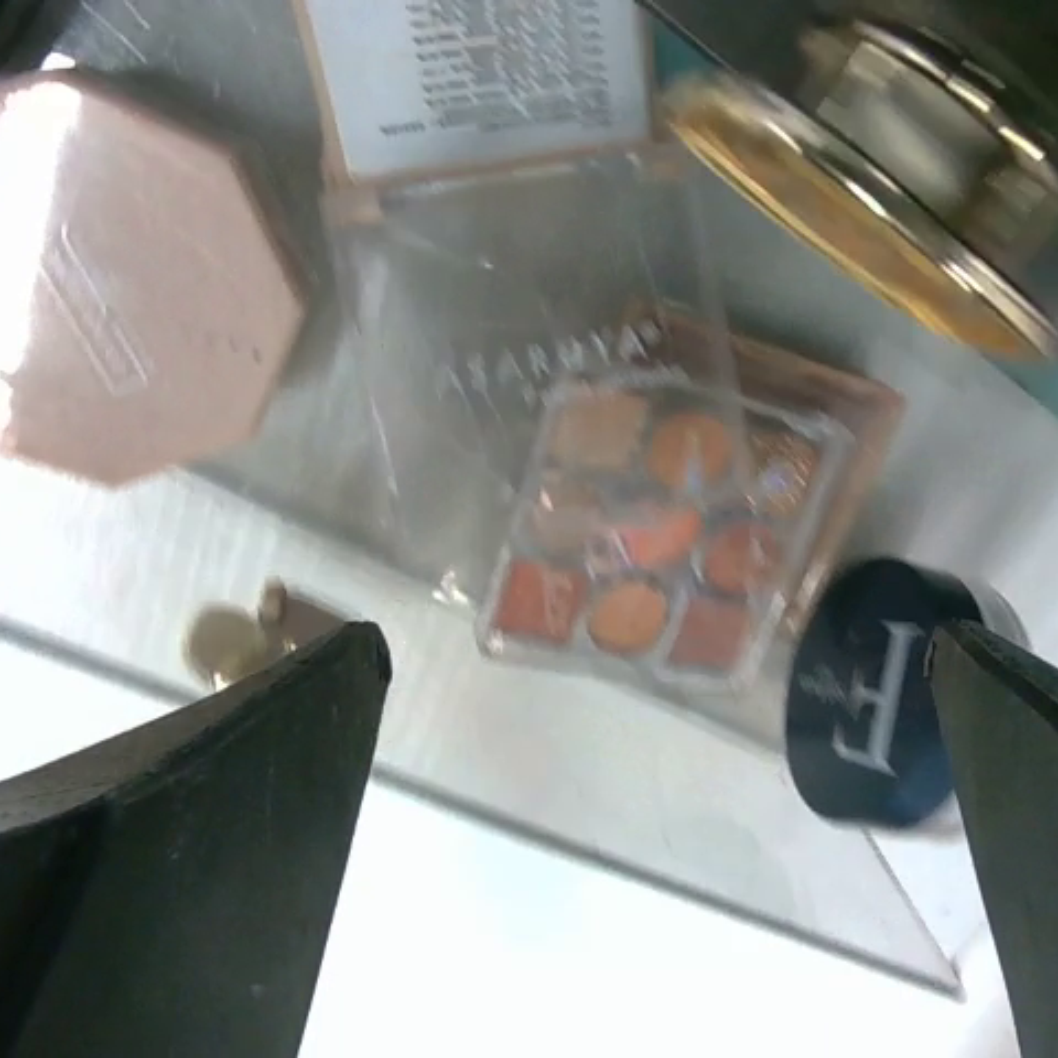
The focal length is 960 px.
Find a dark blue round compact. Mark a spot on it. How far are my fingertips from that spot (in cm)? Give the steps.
Where the fingertips would meet: pixel (655, 639), depth ≈ 15.0 cm
Dark blue round compact: pixel (873, 695), depth ≈ 21.8 cm
Ahead = object depth − fingertip depth = 21.8 − 15.0 = 6.8 cm
Right of the fingertips ≈ 4.9 cm
Down from the fingertips ≈ 2.1 cm
Straight-line distance = √(ahead² + right² + down²) = √(6.8² + 4.9² + 2.1²) = 8.6 cm
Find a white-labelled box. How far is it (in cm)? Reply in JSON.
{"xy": [472, 78], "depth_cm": 18.6}
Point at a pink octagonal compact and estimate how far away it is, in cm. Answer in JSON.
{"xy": [71, 274], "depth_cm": 15.1}
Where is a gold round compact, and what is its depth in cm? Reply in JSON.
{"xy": [849, 221], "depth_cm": 8.3}
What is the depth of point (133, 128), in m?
0.146
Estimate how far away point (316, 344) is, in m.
0.198
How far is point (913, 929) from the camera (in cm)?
32.0
